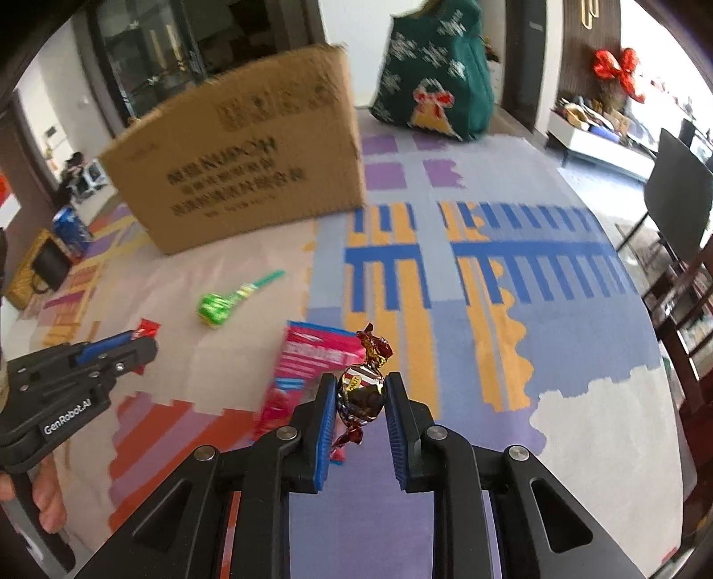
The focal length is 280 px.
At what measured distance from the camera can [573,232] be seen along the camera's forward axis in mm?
204

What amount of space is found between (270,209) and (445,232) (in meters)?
0.155

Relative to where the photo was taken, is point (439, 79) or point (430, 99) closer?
point (439, 79)

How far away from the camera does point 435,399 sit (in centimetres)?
14.9

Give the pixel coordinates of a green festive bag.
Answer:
(435, 71)

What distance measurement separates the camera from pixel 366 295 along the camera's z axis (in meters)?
0.193

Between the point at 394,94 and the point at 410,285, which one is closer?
the point at 410,285

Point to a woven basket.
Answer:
[24,275]

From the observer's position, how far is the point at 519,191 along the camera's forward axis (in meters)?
0.242

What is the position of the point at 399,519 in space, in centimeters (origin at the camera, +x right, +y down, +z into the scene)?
(2.1, 11.4, 11.3)

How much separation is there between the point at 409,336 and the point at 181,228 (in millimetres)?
236

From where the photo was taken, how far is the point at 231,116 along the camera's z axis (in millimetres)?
145

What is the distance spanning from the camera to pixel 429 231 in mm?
220

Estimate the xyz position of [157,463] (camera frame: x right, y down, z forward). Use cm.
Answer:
(-14.9, 11.5, 13.6)

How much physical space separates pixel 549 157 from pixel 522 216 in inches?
88.83

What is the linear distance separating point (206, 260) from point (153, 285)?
7.4 centimetres

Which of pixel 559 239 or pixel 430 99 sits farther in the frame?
pixel 430 99

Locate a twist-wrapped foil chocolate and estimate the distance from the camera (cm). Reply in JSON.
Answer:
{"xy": [361, 394], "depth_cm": 10.4}

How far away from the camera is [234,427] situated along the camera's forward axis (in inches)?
5.94

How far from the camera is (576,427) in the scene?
0.397ft
